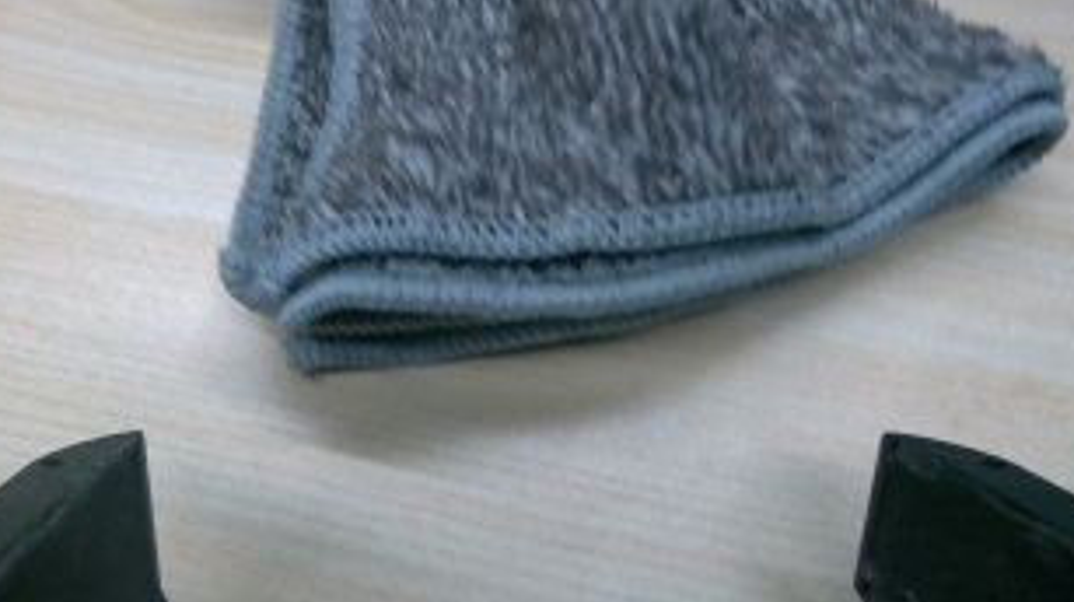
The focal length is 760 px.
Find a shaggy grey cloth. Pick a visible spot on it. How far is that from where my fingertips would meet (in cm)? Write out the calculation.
Where the fingertips would meet: at (498, 467), depth ≈ 11.2 cm
Shaggy grey cloth: at (557, 159), depth ≈ 10.6 cm
Forward = object depth − fingertip depth = 10.6 − 11.2 = -0.6 cm
Right of the fingertips ≈ 0.8 cm
Down from the fingertips ≈ -4.4 cm
Total distance = √(forward² + right² + down²) = √((-0.6)² + 0.8² + (-4.4)²) = 4.5 cm
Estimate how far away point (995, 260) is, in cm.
12.9
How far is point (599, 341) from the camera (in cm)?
12.5
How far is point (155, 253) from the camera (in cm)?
13.5
